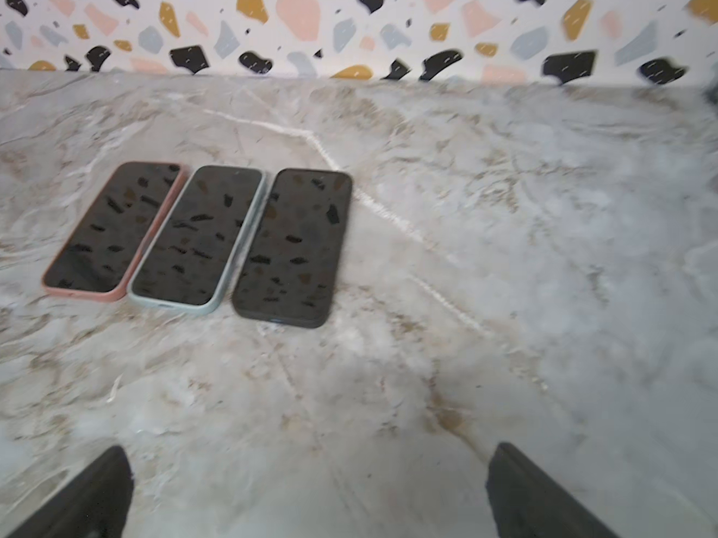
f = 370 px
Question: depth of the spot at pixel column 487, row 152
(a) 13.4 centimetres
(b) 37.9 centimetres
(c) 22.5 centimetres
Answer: b

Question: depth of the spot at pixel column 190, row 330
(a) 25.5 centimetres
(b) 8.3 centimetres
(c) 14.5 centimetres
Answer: a

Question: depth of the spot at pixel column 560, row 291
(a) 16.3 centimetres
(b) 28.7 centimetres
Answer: b

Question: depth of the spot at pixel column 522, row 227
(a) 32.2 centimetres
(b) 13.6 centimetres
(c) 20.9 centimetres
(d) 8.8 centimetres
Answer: a

